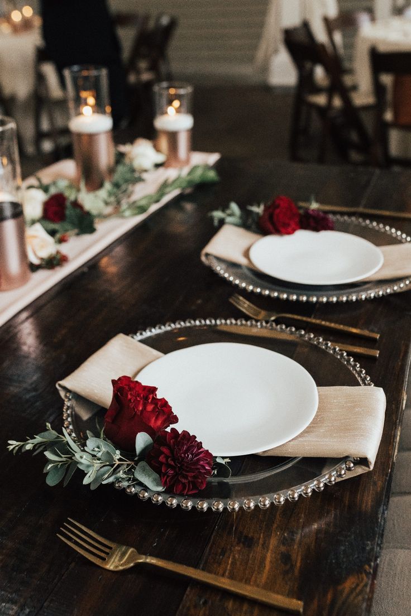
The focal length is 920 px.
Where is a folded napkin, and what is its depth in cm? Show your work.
Pixel: (318, 439)
Edge pixels: (76, 371), (380, 434)
Span in pixels = sqrt((380 - 76)^2 + (434 - 371)^2) = 310 px
Real span: about 33.9 cm
Depth = focal length * real span / span in pixels = 920 * 33.9 / 310 = 100.6 cm
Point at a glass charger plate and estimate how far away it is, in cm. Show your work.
Pixel: (250, 468)
Edge pixels: (65, 424), (371, 385)
Span in pixels = sqrt((371 - 65)^2 + (424 - 385)^2) = 308 px
Real span: about 31.8 cm
Depth = focal length * real span / span in pixels = 920 * 31.8 / 308 = 95.0 cm
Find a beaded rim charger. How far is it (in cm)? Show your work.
Pixel: (250, 498)
Edge pixels: (72, 434), (371, 385)
Span in pixels = sqrt((371 - 72)^2 + (434 - 385)^2) = 303 px
Real span: about 30.3 cm
Depth = focal length * real span / span in pixels = 920 * 30.3 / 303 = 92.0 cm
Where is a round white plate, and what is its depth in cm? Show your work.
Pixel: (234, 395)
Edge pixels: (137, 375), (315, 412)
Span in pixels = sqrt((315 - 137)^2 + (412 - 375)^2) = 182 px
Real span: about 20.7 cm
Depth = focal length * real span / span in pixels = 920 * 20.7 / 182 = 104.6 cm
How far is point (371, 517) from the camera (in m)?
0.92
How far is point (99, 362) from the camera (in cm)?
111.0
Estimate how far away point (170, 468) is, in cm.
90.9
